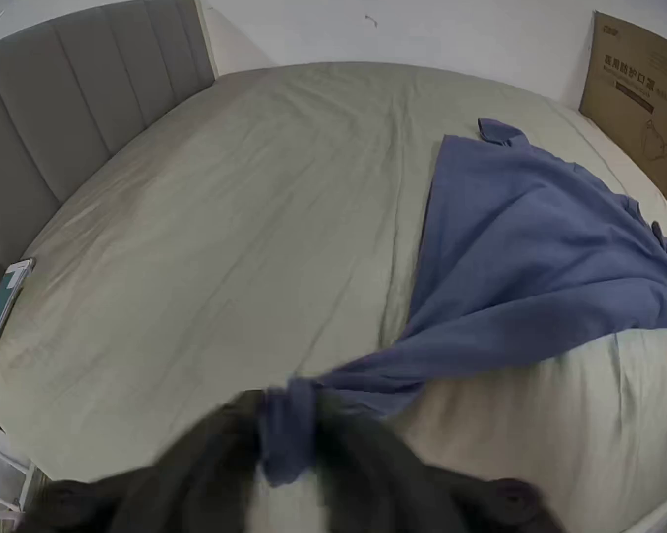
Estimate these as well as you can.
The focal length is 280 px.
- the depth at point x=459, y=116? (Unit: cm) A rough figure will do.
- 46 centimetres
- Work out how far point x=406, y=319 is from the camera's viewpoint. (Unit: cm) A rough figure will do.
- 19 centimetres
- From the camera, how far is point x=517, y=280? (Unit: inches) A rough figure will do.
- 8 inches
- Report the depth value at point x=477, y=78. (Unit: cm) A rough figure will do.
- 77 centimetres
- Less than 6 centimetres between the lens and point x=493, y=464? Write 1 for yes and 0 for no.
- 0
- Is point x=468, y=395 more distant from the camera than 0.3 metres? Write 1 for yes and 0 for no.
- 0
